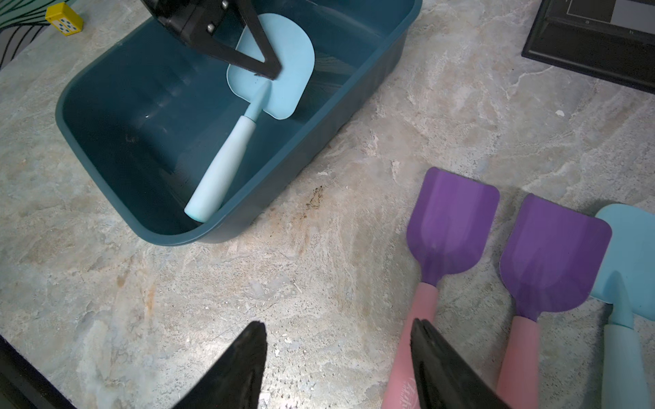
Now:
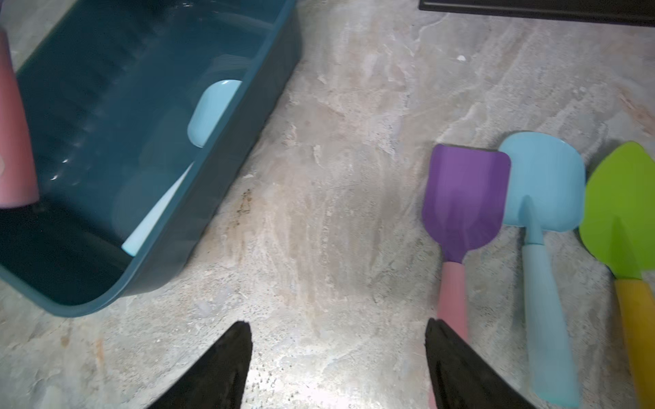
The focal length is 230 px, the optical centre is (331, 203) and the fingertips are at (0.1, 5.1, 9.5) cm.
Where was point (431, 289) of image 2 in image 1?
[495, 340]
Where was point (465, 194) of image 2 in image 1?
[550, 251]
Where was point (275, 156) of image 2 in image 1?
[352, 161]
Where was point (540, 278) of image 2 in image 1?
[625, 364]
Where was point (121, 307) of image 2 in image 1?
[178, 265]
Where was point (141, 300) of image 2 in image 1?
[198, 263]
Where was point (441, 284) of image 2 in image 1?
[509, 338]
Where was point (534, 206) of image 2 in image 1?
[624, 285]
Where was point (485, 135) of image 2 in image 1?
[576, 197]
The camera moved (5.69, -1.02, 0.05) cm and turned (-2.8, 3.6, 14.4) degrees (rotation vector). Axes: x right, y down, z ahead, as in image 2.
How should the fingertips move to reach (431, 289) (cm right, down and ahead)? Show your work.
Match in image 1: (495, 340)
Lens distortion: small
Corrected for the turn = (495, 340) rotated by (2.8, -3.6, -14.4) degrees = (496, 280)
Shift in x = 496 - 431 = 65 px
Pixels from centre = 496 - 331 = 165 px
Depth = (focal length * move right - pixels from centre * move ahead) / shift = (230 * 5.69 - 165 * 0.05) / 65 = (1308.7 - 8.25) / 65 = 1300.45 / 65 = 20.0 cm
Right of the camera: about 8.7 cm
Down from the camera: about 7.0 cm
Offset = (right, down, depth) - fingertips = (8.7, 7.0, 20.0) - (0.1, 5.1, 9.5) = (8.6, 1.9, 10.5) cm
Is that point where the fingertips would close? no
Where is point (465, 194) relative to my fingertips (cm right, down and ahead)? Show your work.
Match in image 1: (550, 251)
Lens distortion: small
Corrected for the turn = (550, 251) rotated by (2.8, -3.6, -14.4) degrees = (527, 186)
Shift in x = 527 - 465 = 62 px
Pixels from centre = 527 - 331 = 196 px
Depth = (focal length * move right - pixels from centre * move ahead) / shift = (230 * 5.69 - 196 * 0.05) / 62 = (1308.7 - 9.8) / 62 = 1298.9 / 62 = 21.0 cm
Right of the camera = (x - centre x) * depth / focal length = (465 - 331) * 21.0 / 230 = 12.2 cm
Down from the camera = (y - centre y) * depth / focal length = (194 - 203) * 21.0 / 230 = -0.8 cm
Offset = (right, down, depth) - fingertips = (12.2, -0.8, 21.0) - (0.1, 5.1, 9.5) = (12.1, -5.9, 11.5) cm
Is that point where the fingertips would close? no
